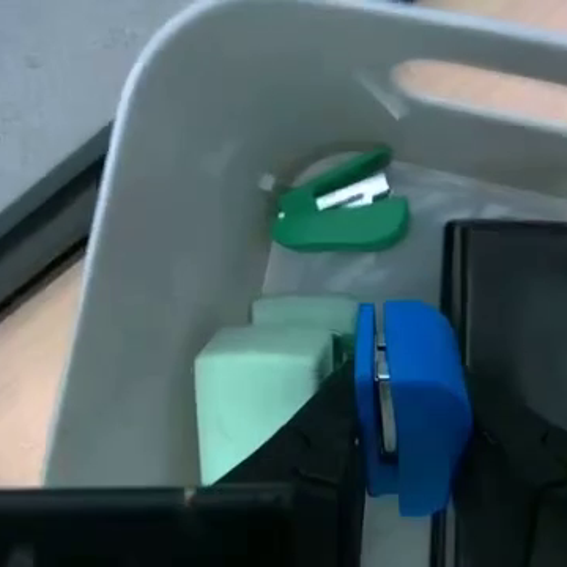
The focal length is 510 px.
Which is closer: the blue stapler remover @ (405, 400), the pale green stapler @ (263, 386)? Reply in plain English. The blue stapler remover is closest.
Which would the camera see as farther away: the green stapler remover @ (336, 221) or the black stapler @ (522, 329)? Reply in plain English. the green stapler remover
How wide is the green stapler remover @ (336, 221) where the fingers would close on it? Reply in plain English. My estimate is 0.9 inches.
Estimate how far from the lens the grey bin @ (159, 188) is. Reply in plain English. 3.8 inches, roughly.
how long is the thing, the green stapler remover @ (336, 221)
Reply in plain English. Estimated 1.4 inches.
